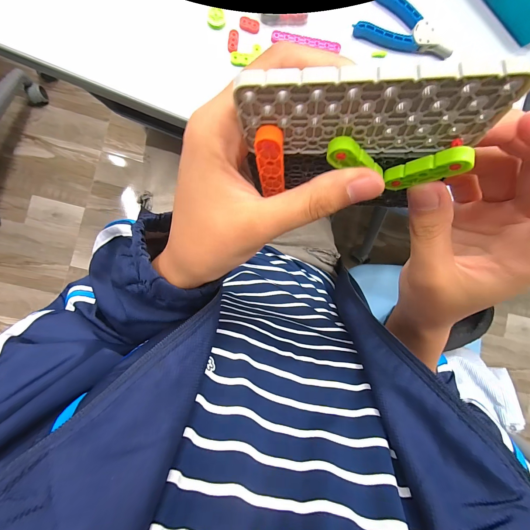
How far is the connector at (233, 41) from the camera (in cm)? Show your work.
Edge pixels: (234, 29), (231, 52)
Physical span ≈ 2.8 cm
Span in the image = √((234 − 231)² + (52 − 29)²) = 23 px
Focal length ≈ 260 px
Depth = focal length × physical span ÷ span in the image = 260 × 2.8 ÷ 23 = 31.7 cm
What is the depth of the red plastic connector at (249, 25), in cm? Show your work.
Edge pixels: (239, 21), (259, 28)
Physical span ≈ 2.6 cm
Span in the image = √((259 − 239)² + (28 − 21)²) = 21 px
Depth = focal length × physical span ÷ span in the image = 260 × 2.6 ÷ 21 = 32.2 cm
